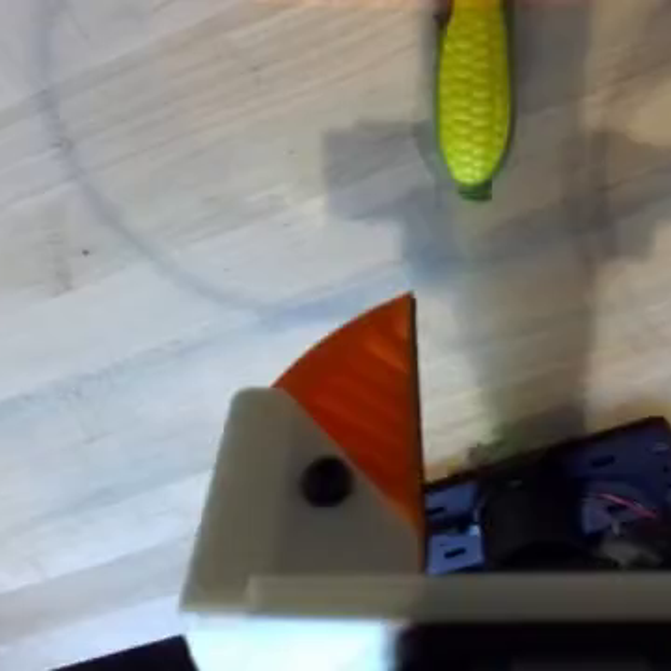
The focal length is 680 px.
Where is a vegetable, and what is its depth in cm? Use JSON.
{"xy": [474, 86], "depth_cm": 29.8}
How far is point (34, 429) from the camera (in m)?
0.387
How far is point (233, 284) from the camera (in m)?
0.357
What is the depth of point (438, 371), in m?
0.374
